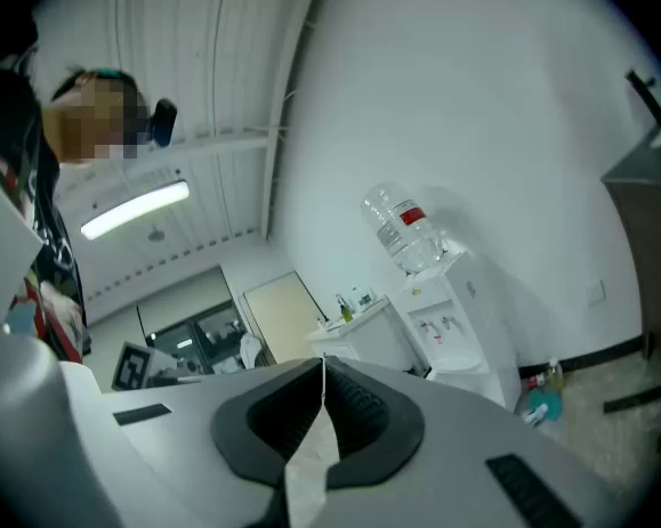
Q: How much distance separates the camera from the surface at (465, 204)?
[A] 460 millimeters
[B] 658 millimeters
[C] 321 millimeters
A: [B]
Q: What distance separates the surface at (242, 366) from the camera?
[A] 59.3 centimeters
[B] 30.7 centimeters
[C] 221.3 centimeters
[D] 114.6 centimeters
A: [C]
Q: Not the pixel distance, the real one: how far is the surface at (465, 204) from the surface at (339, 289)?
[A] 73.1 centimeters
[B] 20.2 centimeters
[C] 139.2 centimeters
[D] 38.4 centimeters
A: [C]
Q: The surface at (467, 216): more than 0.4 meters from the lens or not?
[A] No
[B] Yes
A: [B]
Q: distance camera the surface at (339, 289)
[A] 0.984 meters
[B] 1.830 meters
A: [B]
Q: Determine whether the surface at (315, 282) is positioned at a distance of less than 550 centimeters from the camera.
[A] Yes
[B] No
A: [A]
